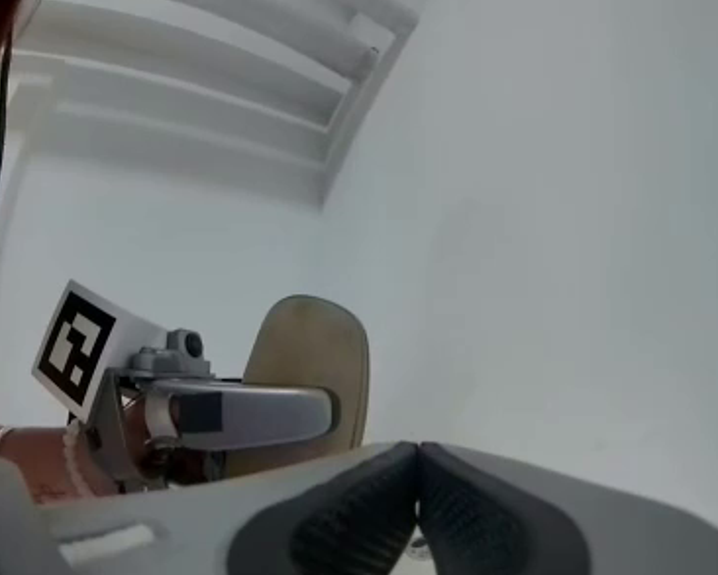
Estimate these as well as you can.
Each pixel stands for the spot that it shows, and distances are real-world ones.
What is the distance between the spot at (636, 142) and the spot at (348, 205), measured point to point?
Roughly 76.7 centimetres.
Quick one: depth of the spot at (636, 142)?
It's 28.0 centimetres away.
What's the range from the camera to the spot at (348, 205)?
The camera is 92.3 centimetres from the spot at (348, 205).
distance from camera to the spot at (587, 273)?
Looks like 33.8 centimetres.
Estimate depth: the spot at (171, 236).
I'd estimate 83.6 centimetres.
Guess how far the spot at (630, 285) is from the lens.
I'd estimate 28.5 centimetres.
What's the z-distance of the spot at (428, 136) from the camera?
Its depth is about 65.0 centimetres.
